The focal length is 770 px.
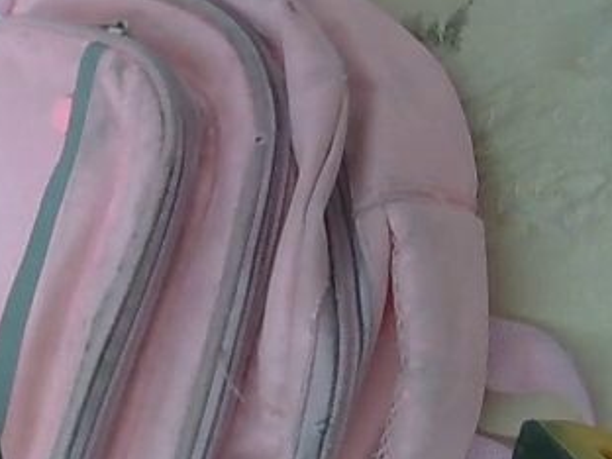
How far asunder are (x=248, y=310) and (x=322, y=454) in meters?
0.050

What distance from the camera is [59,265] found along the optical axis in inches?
10.73

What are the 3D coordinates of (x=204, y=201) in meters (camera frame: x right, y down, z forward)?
(-0.034, -0.010, 0.258)

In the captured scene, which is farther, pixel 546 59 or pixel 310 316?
pixel 546 59

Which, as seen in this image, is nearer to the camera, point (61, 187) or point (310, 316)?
point (310, 316)

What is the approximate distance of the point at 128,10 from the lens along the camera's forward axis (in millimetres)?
308

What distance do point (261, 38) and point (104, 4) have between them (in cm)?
8.2

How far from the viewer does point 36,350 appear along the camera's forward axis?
273 millimetres

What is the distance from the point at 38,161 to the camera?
294mm

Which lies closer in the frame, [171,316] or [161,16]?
[171,316]

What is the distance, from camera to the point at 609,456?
0.084 metres

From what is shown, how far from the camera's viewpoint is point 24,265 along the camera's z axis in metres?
0.285

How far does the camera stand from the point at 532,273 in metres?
0.274

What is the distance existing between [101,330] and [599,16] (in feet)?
0.677

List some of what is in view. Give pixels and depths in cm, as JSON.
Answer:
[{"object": "bag", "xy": [116, 281], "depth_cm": 25.4}]

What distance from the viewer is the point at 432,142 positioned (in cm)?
26.9

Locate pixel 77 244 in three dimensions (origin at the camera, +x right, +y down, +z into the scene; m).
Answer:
(-0.082, 0.005, 0.272)
